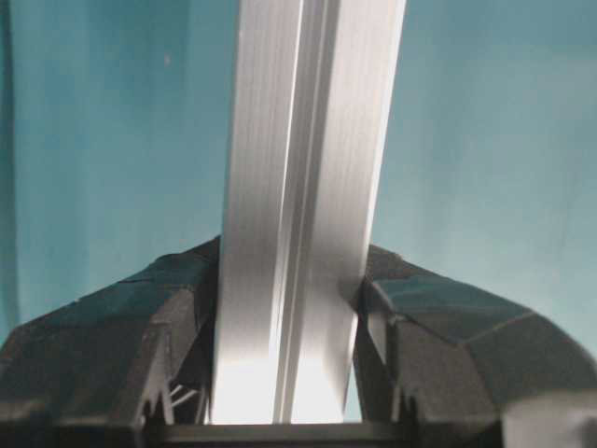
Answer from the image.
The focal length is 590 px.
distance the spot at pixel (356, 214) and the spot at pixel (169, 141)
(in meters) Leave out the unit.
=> 0.235
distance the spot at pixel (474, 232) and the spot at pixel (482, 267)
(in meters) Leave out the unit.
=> 0.024
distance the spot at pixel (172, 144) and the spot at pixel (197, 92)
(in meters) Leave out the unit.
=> 0.032
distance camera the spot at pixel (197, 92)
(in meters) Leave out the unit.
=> 0.324
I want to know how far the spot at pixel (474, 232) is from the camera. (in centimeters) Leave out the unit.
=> 35.5
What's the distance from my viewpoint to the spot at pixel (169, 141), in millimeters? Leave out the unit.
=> 332
